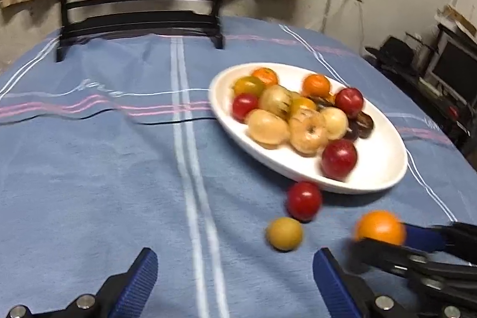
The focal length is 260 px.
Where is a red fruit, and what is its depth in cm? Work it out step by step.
Location: (305, 197)
Edges: (288, 190), (318, 210)
Span in the image = √((318 − 288)² + (210 − 190)²) = 36 px
True span ≈ 3.0 cm
Distance from the camera = focal length × true span ÷ span in the image = 260 × 3.0 ÷ 36 = 21.7 cm
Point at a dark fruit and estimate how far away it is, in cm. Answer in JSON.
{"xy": [349, 99], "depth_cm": 28.8}
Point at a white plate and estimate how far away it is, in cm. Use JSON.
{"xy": [381, 165], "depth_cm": 27.7}
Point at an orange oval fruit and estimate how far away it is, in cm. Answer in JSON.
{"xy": [381, 226], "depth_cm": 15.4}
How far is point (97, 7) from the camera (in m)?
0.832
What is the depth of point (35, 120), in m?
0.237
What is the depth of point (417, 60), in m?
1.137
